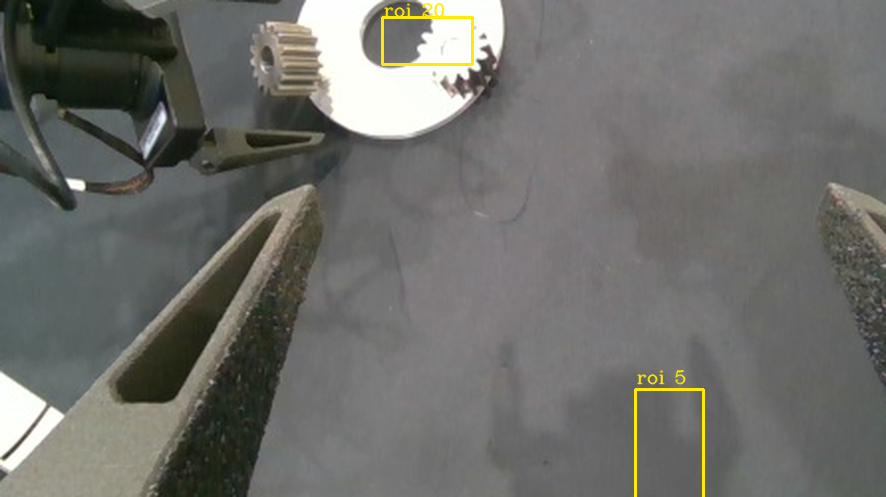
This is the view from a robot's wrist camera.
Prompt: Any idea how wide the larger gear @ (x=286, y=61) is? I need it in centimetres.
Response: About 4 cm

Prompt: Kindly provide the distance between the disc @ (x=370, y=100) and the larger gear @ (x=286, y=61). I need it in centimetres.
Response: About 5 cm

